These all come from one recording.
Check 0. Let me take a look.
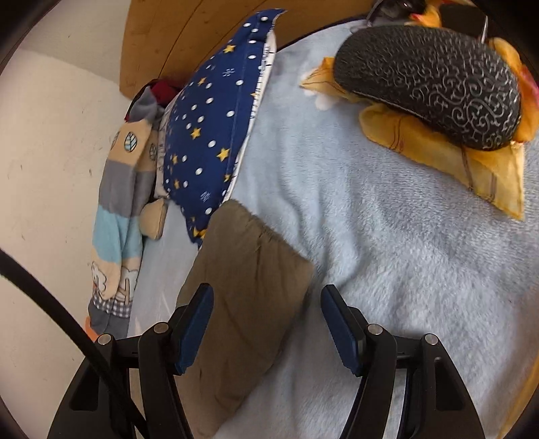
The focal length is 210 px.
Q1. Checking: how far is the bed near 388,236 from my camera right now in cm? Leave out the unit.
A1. 10.3

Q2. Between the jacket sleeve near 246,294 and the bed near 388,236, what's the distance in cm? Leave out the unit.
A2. 10.1

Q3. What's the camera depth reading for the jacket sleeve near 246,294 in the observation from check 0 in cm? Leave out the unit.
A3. 14.3

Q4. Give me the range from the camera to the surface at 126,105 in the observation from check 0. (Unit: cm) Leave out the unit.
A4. 69.1

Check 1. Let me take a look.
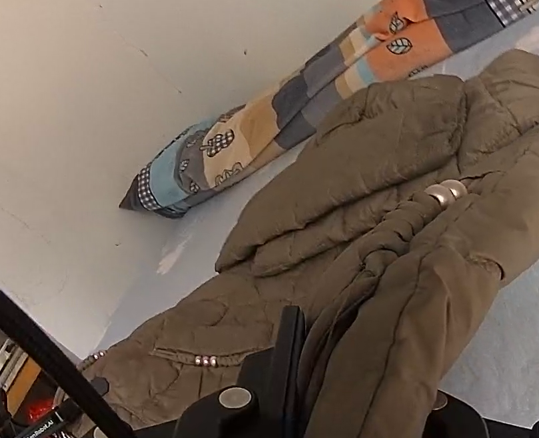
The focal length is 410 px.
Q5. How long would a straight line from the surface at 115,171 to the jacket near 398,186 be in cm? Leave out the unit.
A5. 114.5

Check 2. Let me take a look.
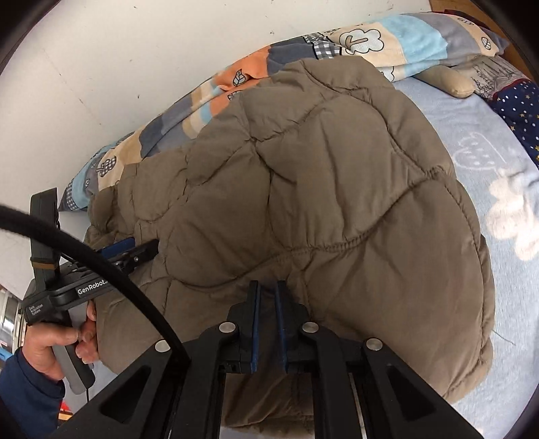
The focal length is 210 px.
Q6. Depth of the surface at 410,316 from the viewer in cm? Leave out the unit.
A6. 8.9

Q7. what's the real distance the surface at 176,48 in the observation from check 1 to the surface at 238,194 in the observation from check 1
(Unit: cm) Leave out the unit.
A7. 79.2

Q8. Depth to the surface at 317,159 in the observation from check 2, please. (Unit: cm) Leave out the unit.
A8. 12.0

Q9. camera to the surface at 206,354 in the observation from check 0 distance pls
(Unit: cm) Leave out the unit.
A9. 15.2

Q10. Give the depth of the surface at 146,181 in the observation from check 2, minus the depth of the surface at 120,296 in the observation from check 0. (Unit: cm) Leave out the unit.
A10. -26.2

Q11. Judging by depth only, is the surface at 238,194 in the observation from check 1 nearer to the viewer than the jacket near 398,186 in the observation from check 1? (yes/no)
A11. No

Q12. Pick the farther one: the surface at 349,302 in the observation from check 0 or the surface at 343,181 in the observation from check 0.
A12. surface at 343,181 in the observation from check 0

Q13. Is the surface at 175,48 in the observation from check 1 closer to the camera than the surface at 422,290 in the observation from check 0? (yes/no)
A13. No

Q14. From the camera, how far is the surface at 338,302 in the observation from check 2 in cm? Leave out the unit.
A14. 11.1

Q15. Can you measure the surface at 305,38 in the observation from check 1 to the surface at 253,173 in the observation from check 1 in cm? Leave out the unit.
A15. 54.9

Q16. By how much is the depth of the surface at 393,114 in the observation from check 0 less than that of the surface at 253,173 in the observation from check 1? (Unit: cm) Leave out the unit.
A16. 100.8

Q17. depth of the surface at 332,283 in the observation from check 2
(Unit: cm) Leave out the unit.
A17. 11.4

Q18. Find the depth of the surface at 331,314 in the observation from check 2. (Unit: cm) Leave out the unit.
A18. 11.3

